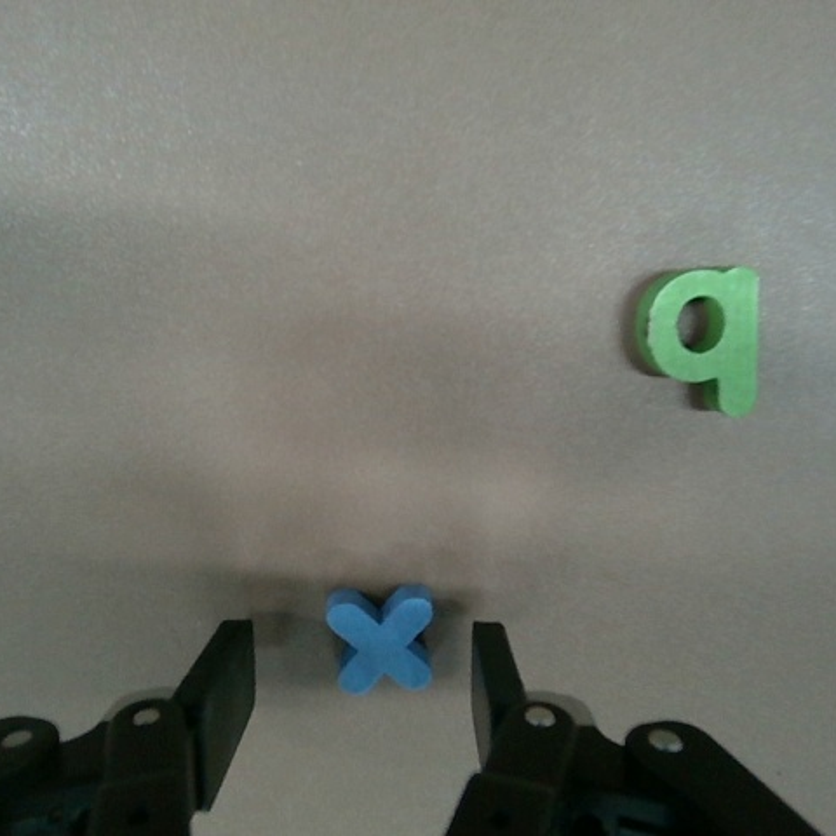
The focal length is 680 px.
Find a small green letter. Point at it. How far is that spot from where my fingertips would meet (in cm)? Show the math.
Where the fingertips would meet: pixel (360, 680), depth ≈ 16.4 cm
Small green letter: pixel (720, 361), depth ≈ 14.4 cm
Ahead = object depth − fingertip depth = 14.4 − 16.4 = -2.0 cm
Right of the fingertips ≈ 7.9 cm
Down from the fingertips ≈ -7.6 cm
Distance = √(ahead² + right² + down²) = √((-2.0)² + 7.9² + (-7.6)²) = 11.1 cm
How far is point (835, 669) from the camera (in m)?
0.172
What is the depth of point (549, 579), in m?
0.161
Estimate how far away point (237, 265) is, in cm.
14.0
